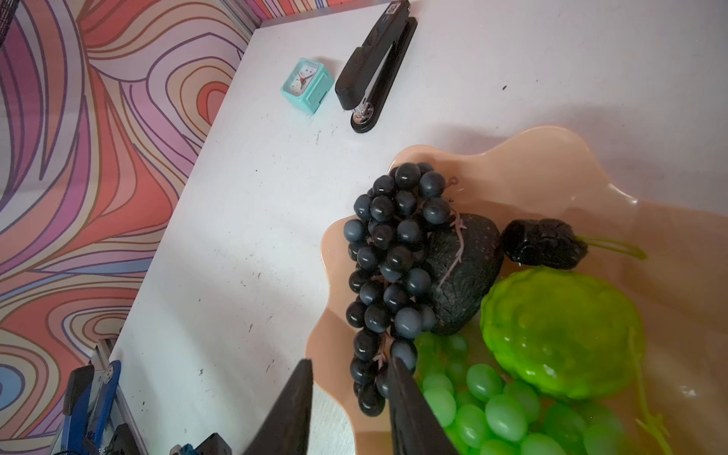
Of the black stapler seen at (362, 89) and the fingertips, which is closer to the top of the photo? The black stapler seen at (362, 89)
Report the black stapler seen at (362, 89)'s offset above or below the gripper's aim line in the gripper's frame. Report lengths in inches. 3.4 in up
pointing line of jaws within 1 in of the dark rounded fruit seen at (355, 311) No
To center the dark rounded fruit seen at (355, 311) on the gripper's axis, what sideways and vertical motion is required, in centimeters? 0.5 cm right / 5.2 cm down
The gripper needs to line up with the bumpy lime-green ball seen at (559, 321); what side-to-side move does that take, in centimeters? 10.6 cm right
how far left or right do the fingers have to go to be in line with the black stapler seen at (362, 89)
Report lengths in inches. 0.7 in right
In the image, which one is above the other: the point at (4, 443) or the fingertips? The fingertips
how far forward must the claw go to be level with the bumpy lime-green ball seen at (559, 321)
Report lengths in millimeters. 30 mm
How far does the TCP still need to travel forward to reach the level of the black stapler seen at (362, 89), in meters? 0.261 m
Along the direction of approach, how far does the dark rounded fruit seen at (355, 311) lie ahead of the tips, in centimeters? 8.2 cm
